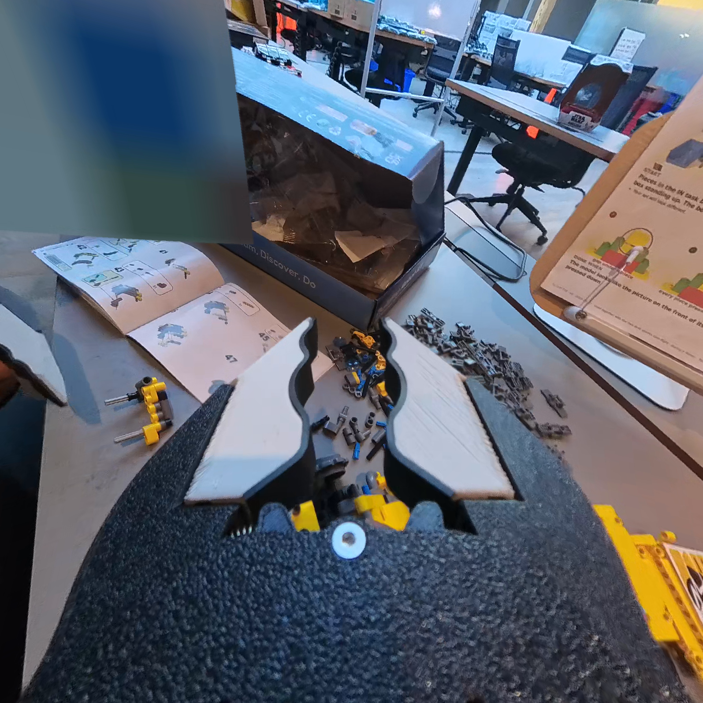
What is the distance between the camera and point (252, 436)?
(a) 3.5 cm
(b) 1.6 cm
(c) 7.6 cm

(c)

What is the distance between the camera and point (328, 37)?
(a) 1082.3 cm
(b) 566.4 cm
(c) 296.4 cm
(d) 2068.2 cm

(c)

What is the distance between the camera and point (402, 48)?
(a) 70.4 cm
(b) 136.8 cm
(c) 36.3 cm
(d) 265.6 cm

(d)

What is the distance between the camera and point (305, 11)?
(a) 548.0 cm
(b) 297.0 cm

(b)

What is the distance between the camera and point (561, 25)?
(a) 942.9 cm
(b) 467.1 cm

(b)

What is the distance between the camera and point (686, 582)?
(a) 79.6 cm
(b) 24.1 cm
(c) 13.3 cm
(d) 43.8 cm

(b)

